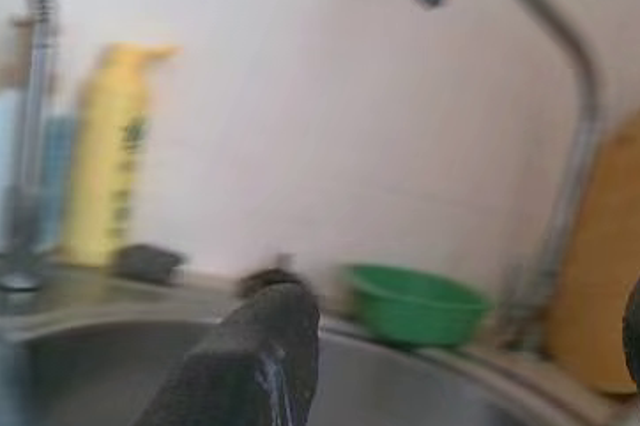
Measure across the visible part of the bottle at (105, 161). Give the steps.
Physical size ~ 18.8 cm
Edge pixels: (79, 264), (135, 46)
Size in the image = sqrt((135 - 79)**2 + (264 - 46)**2) = 225 px
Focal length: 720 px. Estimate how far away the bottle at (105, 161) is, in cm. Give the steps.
Depth = focal length * physical size / size in the image = 720 * 18.8 / 225 = 60.2 cm
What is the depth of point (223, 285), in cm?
65.5
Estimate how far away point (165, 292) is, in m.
0.60
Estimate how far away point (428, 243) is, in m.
0.72
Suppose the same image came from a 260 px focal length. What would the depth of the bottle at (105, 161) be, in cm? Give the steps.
Depth = focal length * physical size / size in the image = 260 * 18.8 / 225 = 21.7 cm
